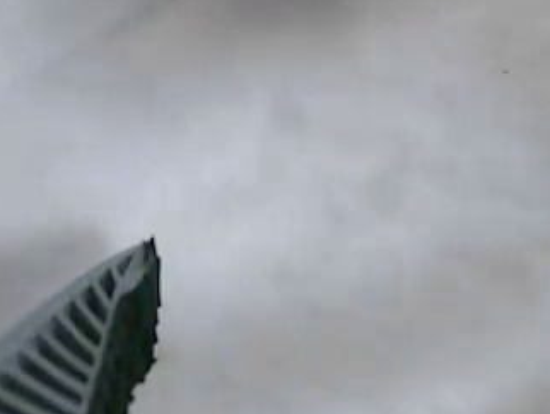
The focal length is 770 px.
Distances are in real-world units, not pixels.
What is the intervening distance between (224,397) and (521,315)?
0.183 ft

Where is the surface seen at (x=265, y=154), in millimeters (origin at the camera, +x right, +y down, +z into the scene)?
(-2, -10, 142)

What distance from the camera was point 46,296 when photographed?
0.455ft

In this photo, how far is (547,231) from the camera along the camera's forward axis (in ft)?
0.485

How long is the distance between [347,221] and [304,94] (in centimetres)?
2.5

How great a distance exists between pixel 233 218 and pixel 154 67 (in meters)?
0.031

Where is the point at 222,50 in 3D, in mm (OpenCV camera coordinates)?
(-10, -29, 141)

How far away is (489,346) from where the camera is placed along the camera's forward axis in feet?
0.481

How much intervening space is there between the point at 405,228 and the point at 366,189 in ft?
0.033

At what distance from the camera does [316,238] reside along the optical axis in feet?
0.469

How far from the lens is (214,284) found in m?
0.141

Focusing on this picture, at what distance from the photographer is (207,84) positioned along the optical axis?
141 millimetres

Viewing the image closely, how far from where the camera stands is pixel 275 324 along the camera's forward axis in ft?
0.467

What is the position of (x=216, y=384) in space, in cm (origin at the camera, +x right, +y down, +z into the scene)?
(-1.1, 3.1, 14.1)

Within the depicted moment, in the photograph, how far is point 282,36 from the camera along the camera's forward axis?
142 millimetres

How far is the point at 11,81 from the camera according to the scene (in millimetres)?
137

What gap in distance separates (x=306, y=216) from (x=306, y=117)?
0.018m

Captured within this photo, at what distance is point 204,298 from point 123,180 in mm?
26
